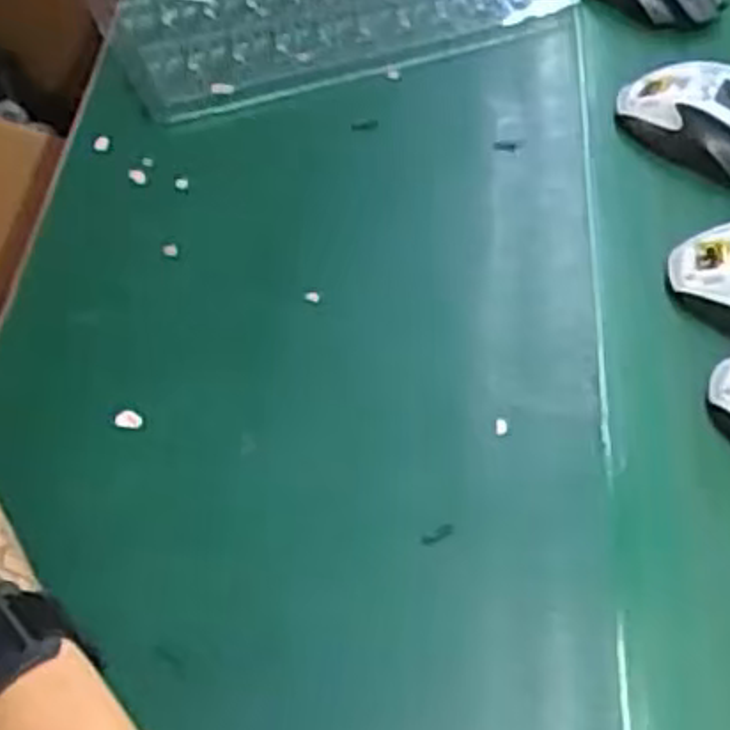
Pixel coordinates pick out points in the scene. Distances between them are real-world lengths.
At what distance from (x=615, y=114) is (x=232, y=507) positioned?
0.366m

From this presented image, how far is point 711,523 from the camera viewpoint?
0.546 meters

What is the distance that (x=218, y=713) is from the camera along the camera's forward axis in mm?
452

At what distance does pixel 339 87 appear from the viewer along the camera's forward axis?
669mm

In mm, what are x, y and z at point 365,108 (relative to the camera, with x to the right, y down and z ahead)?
(0, -154, 661)

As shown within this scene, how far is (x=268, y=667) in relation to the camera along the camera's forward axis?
0.465m

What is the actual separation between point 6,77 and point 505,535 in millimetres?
1278

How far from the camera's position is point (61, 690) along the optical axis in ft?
1.240

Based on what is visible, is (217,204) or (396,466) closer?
(396,466)

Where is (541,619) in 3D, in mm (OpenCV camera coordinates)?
(76, 109, 478)

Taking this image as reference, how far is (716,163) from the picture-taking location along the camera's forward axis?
66.1cm

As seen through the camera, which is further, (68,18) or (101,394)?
(68,18)

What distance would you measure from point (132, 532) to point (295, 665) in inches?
3.57

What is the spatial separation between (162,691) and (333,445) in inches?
5.15

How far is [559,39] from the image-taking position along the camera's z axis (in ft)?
2.403

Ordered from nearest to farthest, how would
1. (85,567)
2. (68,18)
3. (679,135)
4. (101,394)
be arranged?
(85,567) → (101,394) → (679,135) → (68,18)

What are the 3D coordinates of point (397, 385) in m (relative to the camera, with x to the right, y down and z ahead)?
(0.016, 0.010, 0.542)

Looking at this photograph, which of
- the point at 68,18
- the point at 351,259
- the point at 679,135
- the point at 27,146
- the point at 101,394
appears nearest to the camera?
the point at 101,394

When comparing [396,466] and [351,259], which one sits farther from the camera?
[351,259]

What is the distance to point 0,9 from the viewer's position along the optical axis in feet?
4.851

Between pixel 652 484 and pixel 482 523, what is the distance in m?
0.109

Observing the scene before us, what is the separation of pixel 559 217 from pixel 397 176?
3.79 inches

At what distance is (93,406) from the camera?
20.81 inches
